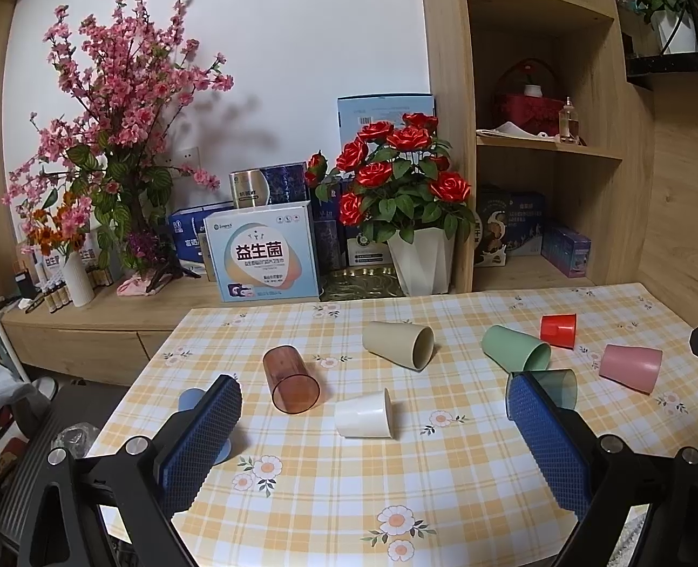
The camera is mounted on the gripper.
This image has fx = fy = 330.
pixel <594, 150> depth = 56 cm.
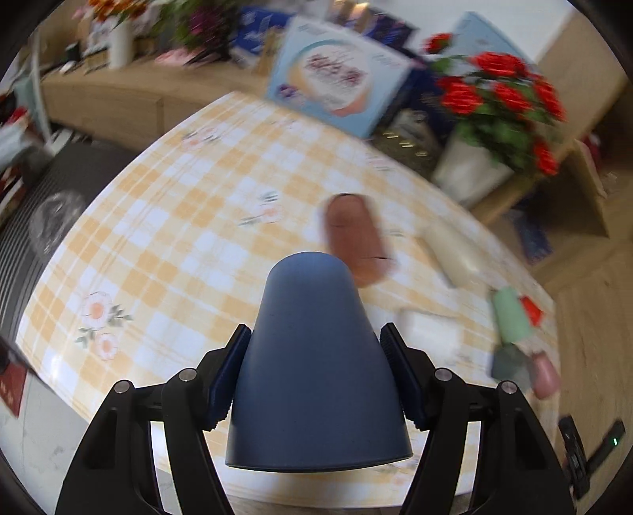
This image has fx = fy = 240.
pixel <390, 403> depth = 7 cm.
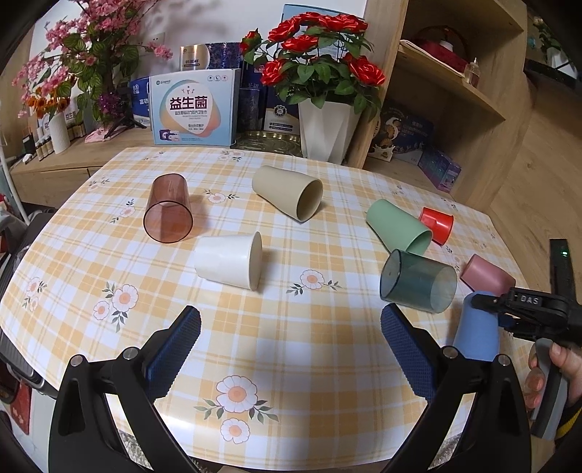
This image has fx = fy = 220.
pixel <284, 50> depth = 34 cm.
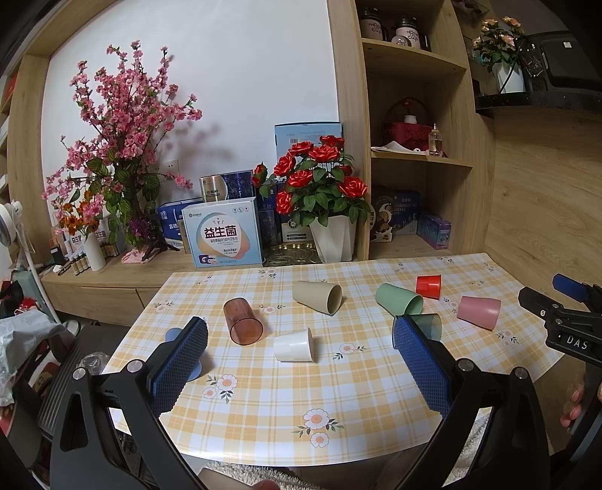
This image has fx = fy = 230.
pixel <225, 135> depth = 91 cm.
